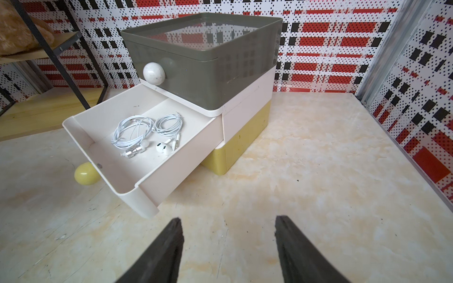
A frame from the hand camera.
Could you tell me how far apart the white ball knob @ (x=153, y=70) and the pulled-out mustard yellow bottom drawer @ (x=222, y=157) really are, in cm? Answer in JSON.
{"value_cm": 16.4}
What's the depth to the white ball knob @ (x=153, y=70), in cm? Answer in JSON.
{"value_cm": 21.9}
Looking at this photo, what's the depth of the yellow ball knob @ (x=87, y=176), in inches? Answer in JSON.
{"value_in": 8.0}
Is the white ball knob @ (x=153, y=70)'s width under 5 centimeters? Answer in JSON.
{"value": true}
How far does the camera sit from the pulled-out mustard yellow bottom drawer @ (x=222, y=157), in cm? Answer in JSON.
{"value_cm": 28.1}
